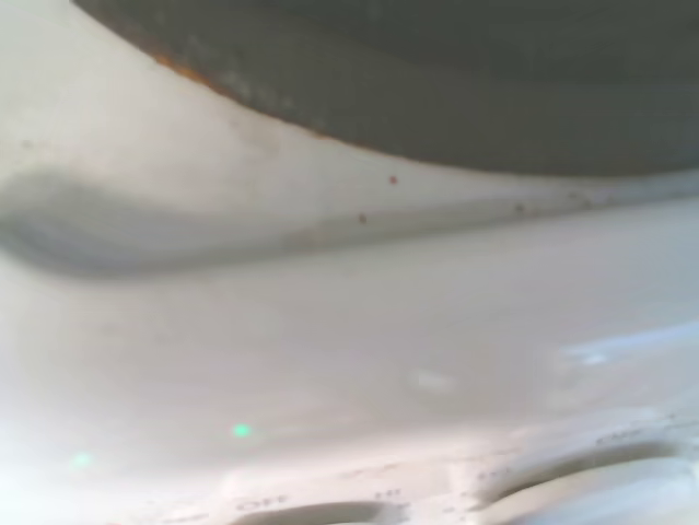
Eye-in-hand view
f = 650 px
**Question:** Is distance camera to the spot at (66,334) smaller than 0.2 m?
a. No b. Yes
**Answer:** b

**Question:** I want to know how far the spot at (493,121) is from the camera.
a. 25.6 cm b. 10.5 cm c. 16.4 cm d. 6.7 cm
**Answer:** b

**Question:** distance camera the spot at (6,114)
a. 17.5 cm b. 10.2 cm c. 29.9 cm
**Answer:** b

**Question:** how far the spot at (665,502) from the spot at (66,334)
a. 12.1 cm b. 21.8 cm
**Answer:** a

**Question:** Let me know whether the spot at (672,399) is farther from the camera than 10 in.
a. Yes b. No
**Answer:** b

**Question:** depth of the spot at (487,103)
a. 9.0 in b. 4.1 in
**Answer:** b

